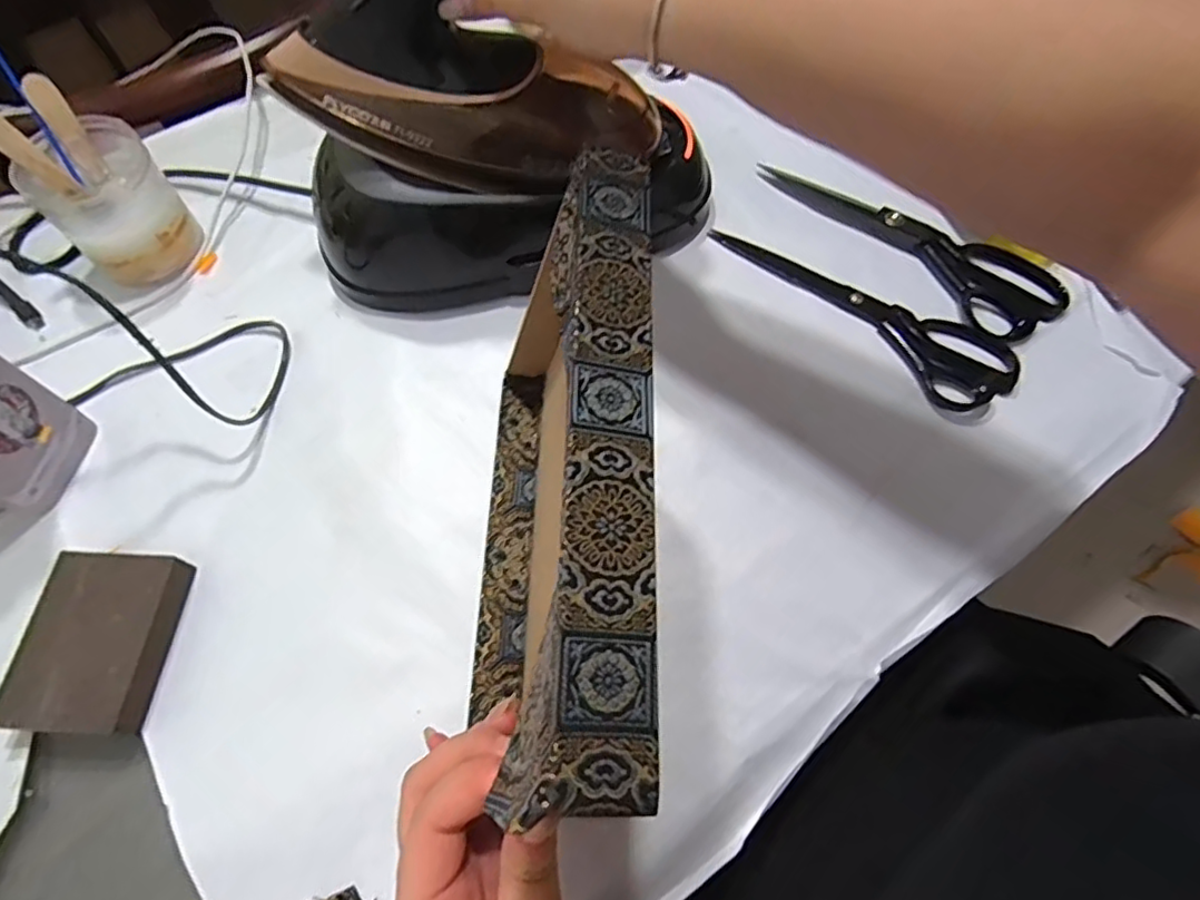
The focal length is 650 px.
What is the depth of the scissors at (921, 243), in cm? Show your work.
Edges: (759, 167), (1060, 317)
Actual span across the view ≈ 26.6 cm
Span in the image = √((1060 - 759)² + (317 - 167)²) = 336 px
Depth = focal length × actual span / span in the image = 650 × 26.6 / 336 = 51.5 cm
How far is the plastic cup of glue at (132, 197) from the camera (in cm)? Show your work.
Edges: (81, 117), (185, 268)
Actual span across the view ≈ 13.7 cm
Span in the image = √((185 - 81)² + (268 - 117)²) = 183 px
Depth = focal length × actual span / span in the image = 650 × 13.7 / 183 = 48.7 cm
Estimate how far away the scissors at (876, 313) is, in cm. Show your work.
Edges: (708, 236), (1020, 371)
Actual span across the view ≈ 26.0 cm
Span in the image = √((1020 - 708)² + (371 - 236)²) = 340 px
Depth = focal length × actual span / span in the image = 650 × 26.0 / 340 = 49.7 cm
